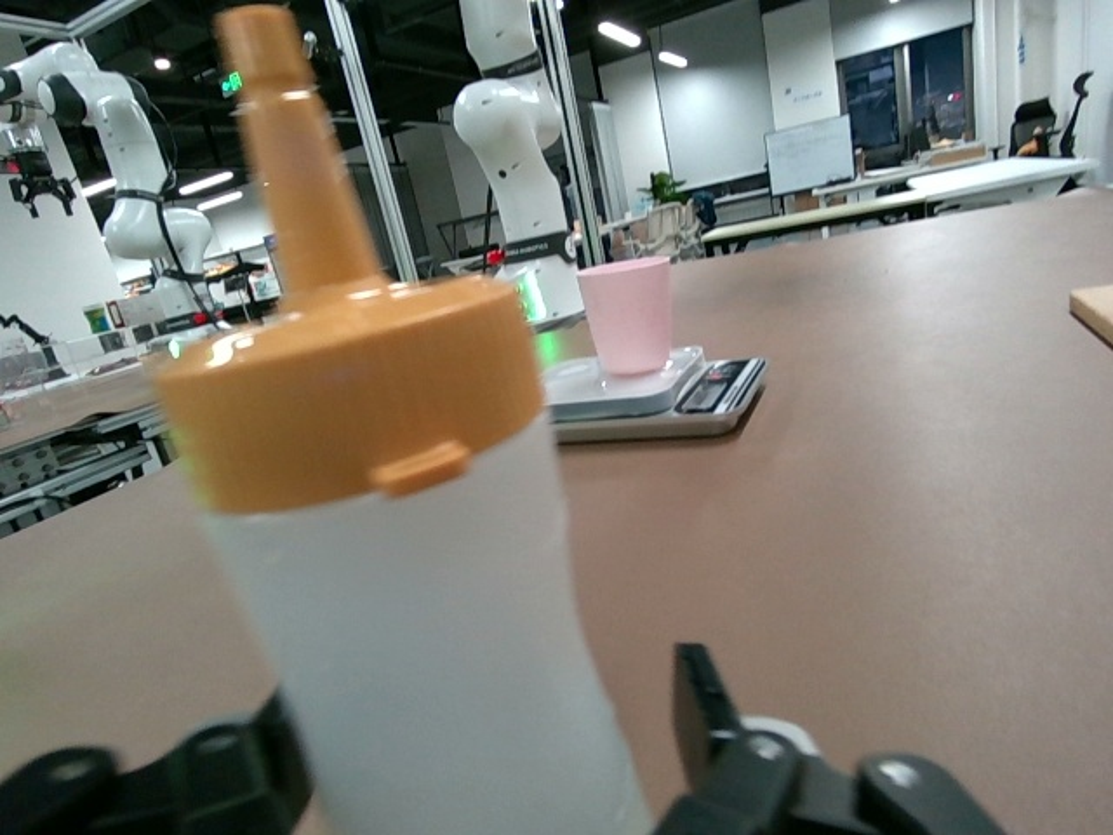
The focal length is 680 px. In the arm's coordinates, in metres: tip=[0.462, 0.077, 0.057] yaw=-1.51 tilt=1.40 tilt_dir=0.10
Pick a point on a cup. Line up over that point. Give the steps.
Cup: pixel (626, 313)
Going straight down, the gripper lands: below the picture
Gap right in the picture ≈ 0.073 m
Gap up in the picture ≈ 0.373 m
Picture right, in the arm's axes = (cos(yaw), sin(yaw)) = (cos(-1.51), sin(-1.51)) = (0.061, -0.998)
Picture up, in the arm's axes = (-sin(yaw), cos(yaw)) = (0.998, 0.061)
Move = gap right · picture right + gap up · picture up = 0.073 · (0.061, -0.998) + 0.373 · (0.998, 0.061) = (0.377, -0.050) m
Goal = tip + move = (0.462, 0.077) + (0.377, -0.050) = (0.839, 0.027) m
Length of the move = √(0.377² + (-0.050)²) = 0.380 m
Lined up to begin with (within 0.02 m)? 0.380 ≥ 0.02, so no
